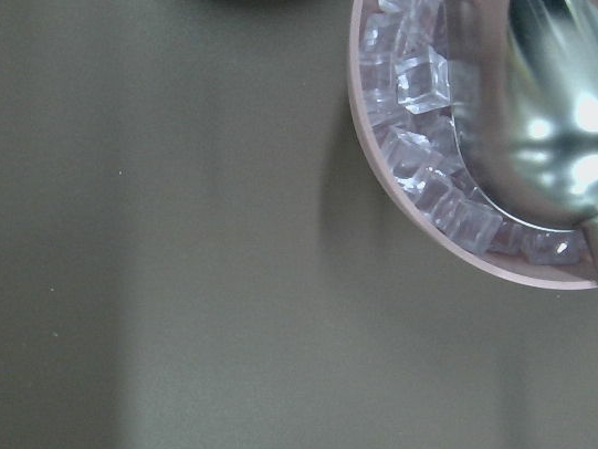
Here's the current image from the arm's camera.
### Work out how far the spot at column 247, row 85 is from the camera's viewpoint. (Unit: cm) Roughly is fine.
About 30 centimeters

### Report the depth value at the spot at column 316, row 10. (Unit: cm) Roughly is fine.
About 30 centimeters

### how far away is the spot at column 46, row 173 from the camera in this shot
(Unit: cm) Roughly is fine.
About 28 centimeters

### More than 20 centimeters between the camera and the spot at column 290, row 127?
Yes

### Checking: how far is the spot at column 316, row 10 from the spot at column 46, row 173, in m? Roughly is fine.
About 0.18 meters

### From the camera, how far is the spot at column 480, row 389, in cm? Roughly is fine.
About 32 centimeters

